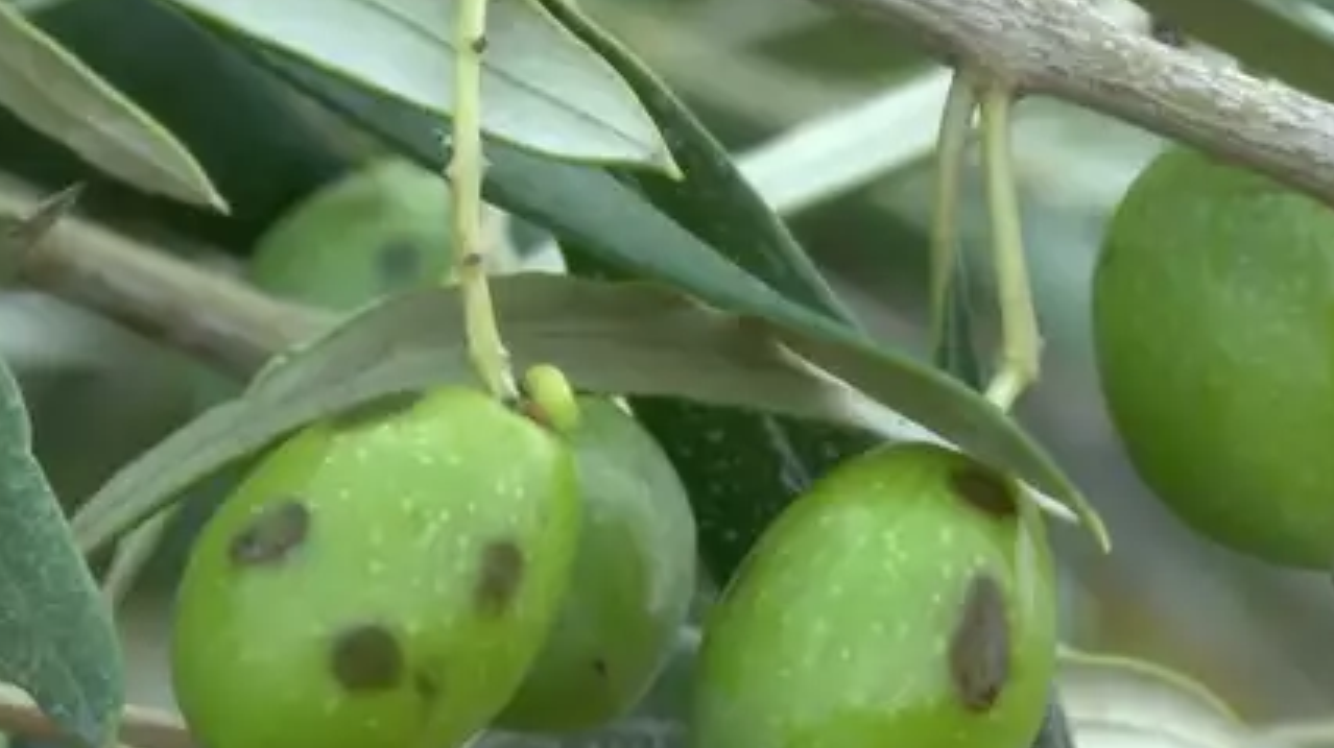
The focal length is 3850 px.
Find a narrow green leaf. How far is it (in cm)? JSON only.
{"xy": [584, 352], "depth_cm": 18.4}
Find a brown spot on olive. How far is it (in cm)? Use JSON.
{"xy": [978, 643], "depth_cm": 17.0}
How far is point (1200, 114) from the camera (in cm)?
18.8
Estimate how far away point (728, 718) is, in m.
0.171
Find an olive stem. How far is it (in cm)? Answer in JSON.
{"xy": [1006, 255], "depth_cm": 18.3}
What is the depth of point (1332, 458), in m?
0.191
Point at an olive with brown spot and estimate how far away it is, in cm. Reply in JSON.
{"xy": [875, 674], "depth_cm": 16.8}
